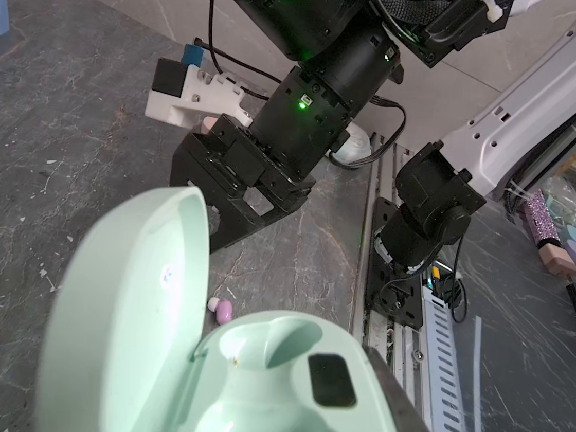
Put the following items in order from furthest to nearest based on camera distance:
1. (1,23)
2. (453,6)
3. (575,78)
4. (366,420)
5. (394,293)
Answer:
(1,23)
(394,293)
(575,78)
(453,6)
(366,420)

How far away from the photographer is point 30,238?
311 millimetres

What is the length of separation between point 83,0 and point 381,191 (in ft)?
2.133

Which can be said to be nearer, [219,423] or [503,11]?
[219,423]

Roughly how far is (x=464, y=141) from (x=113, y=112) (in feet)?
1.440

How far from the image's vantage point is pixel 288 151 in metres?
0.232

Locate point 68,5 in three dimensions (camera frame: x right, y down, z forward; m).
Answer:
(-0.401, -0.358, 0.589)

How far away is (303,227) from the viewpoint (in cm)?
45.7

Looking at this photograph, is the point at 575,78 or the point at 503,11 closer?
the point at 503,11

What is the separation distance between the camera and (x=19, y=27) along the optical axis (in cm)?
49.5

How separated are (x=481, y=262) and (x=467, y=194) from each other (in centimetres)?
24.4

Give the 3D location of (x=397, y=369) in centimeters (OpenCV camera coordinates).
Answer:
(11.3, 14.6, 37.6)

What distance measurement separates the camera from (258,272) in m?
0.384

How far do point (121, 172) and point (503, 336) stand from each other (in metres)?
0.513

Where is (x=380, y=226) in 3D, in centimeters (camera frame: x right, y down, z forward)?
(13.3, 1.1, 50.5)

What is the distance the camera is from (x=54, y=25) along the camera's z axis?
53.7cm

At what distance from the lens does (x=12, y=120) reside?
384mm

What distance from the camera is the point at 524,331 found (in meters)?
0.485

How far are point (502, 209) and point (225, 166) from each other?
68.2cm

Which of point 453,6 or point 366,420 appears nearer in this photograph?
point 366,420

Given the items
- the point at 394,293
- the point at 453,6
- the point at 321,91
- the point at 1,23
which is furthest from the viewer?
the point at 1,23

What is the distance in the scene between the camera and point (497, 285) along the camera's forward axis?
1.741ft

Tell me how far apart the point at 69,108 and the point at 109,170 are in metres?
0.117
